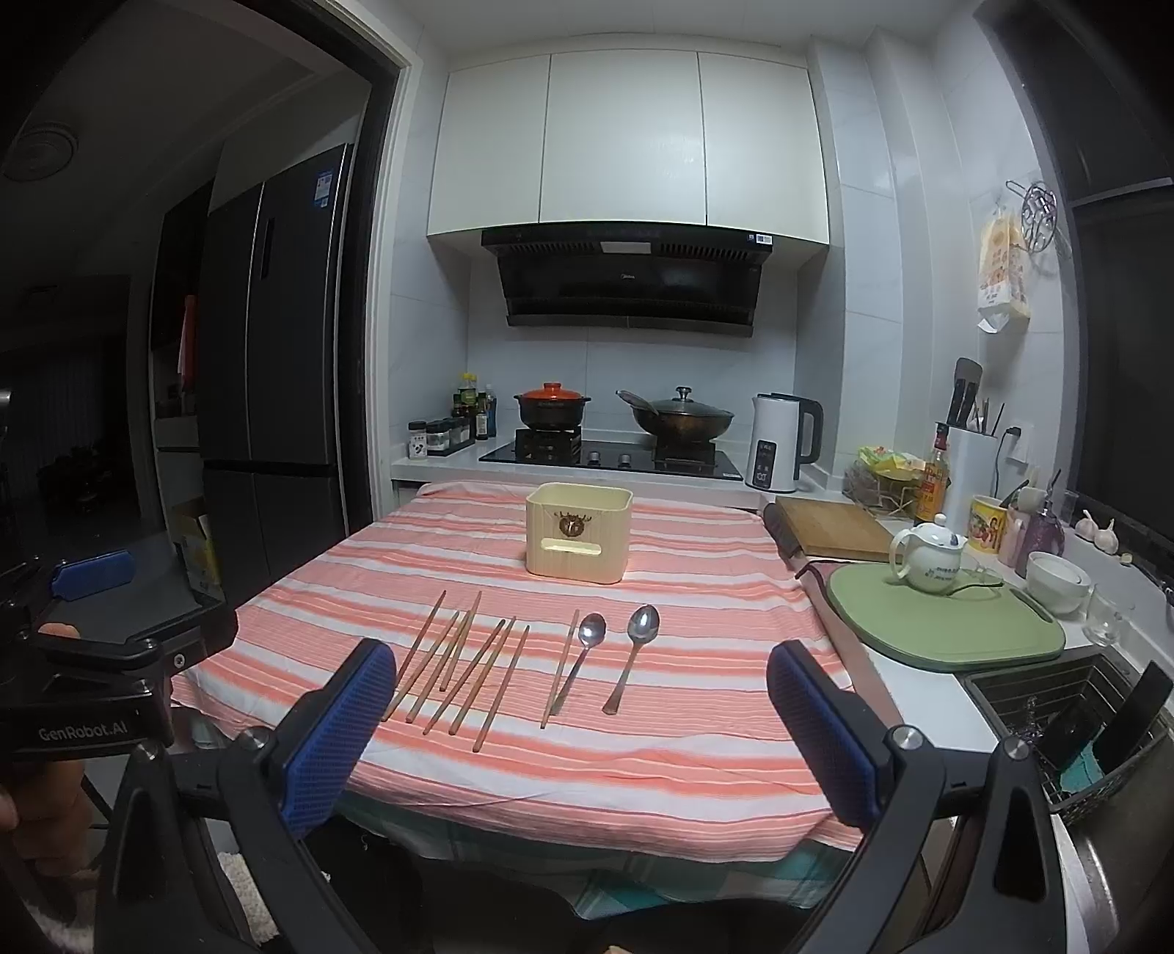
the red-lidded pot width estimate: 0.20 metres
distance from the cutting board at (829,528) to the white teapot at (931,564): 0.28 metres
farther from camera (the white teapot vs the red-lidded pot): the red-lidded pot
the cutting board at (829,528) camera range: 0.77 metres
